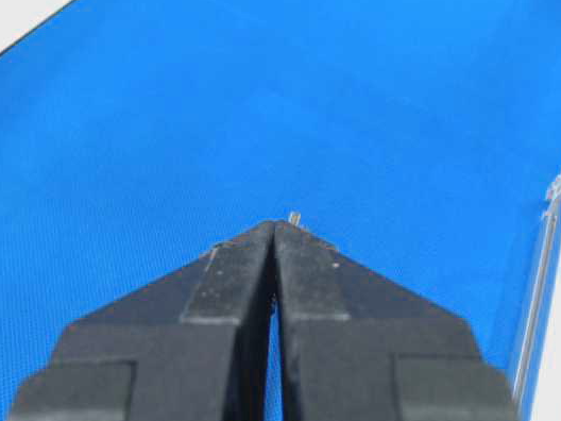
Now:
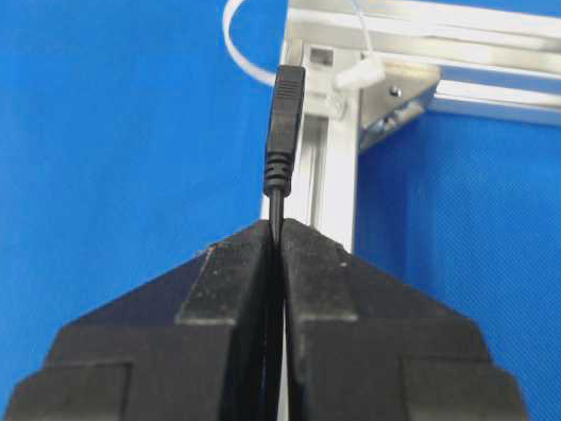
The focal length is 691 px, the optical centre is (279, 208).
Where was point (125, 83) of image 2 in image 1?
[430, 180]
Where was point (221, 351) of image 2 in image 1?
on the gripper
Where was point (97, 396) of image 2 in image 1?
on the gripper
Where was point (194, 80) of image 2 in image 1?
[482, 195]
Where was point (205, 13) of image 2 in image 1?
[494, 152]
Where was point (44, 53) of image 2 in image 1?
[372, 139]
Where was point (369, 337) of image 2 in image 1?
on the gripper
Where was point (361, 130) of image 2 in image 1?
out of view
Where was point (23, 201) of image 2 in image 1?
[347, 234]
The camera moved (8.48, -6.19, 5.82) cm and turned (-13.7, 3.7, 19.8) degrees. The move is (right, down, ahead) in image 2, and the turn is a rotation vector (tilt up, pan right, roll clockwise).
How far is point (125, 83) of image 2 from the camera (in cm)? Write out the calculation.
Same point in image 1: (430, 180)
Lens distortion: small
Corrected for the turn = (430, 180) rotated by (13.7, -3.7, -19.8) degrees = (342, -30)
Shift in x = 342 - 125 = 217 px
Pixels from centre = 342 - 279 = 63 px
Depth = (focal length * move right - pixels from centre * move ahead) / shift = (691 * 8.48 - 63 * 5.82) / 217 = (5859.68 - 366.66) / 217 = 5493.02 / 217 = 25.3 cm
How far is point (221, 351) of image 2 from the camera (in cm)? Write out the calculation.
Same point in image 1: it moves with the camera, so can't triangulate
Depth ≈ 8.7 cm
